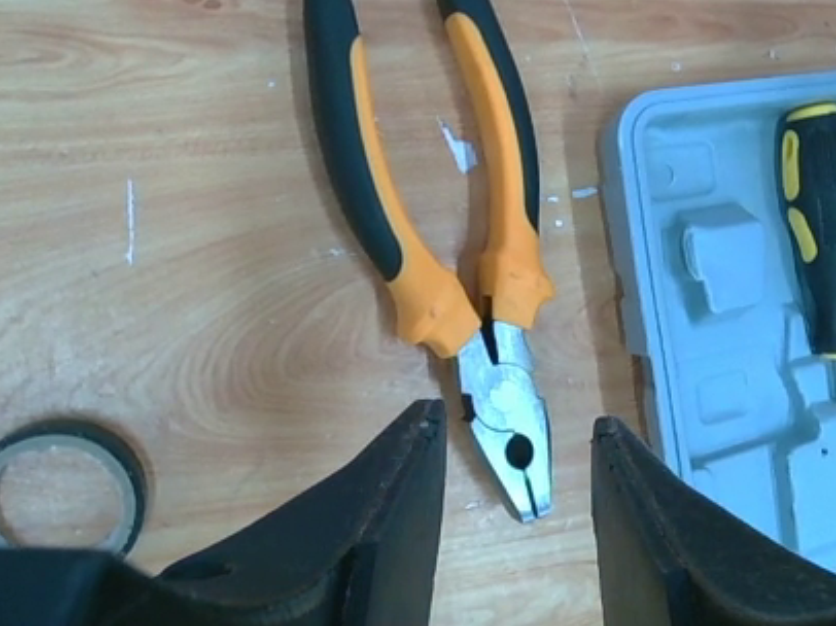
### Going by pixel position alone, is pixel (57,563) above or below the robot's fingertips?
below

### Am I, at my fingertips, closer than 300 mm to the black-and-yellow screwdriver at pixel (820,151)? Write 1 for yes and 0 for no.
1

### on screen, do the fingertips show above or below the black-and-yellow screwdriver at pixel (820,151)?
below

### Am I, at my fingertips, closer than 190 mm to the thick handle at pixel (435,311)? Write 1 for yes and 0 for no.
1

